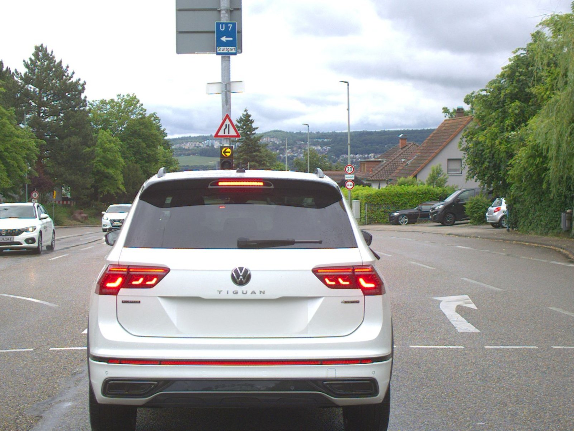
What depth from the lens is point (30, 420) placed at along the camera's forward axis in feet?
27.3

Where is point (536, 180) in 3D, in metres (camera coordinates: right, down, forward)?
(8.86, -1.25, 43.80)

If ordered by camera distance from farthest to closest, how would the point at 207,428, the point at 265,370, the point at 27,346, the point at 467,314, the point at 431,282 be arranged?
the point at 431,282 → the point at 467,314 → the point at 27,346 → the point at 207,428 → the point at 265,370

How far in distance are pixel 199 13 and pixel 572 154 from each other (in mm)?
11739

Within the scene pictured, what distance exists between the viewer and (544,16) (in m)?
42.0

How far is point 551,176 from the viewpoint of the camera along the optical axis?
4309 cm

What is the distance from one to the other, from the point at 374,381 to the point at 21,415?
295 cm

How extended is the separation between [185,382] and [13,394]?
3.11 metres

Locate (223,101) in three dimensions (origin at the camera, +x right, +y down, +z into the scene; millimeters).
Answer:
(-1882, -3373, 36535)

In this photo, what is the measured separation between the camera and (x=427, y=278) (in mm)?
22126

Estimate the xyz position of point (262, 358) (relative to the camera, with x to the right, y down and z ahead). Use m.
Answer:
(-0.14, 0.79, 6.80)

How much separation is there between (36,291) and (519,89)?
32.2m

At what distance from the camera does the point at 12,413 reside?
338 inches

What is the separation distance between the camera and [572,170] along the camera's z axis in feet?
117

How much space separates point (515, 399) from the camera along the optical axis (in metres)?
9.34

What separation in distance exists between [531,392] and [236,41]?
2814 centimetres

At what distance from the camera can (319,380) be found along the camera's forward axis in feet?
21.9

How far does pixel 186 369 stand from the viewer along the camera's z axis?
6.69 meters

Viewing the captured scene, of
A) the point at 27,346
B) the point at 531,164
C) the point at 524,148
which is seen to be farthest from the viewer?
the point at 524,148

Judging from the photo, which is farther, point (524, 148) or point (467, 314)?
point (524, 148)

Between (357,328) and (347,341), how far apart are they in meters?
0.10

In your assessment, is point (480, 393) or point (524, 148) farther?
point (524, 148)

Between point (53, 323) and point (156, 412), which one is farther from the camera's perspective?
point (53, 323)
